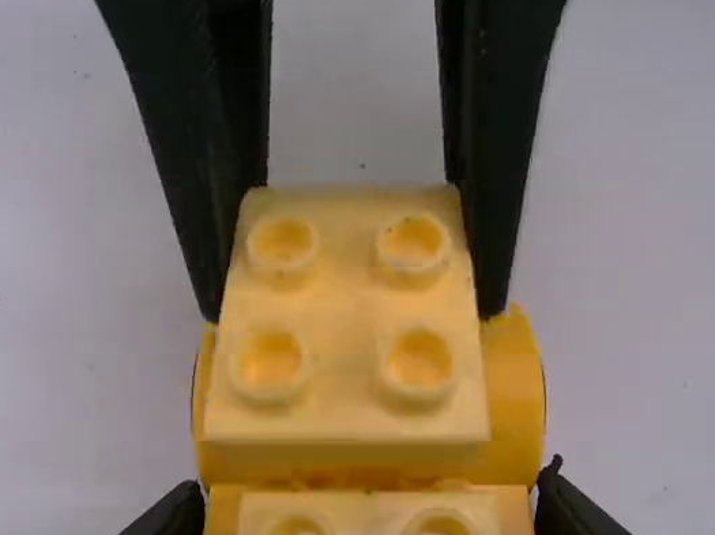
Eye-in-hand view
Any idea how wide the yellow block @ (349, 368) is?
3.3 cm
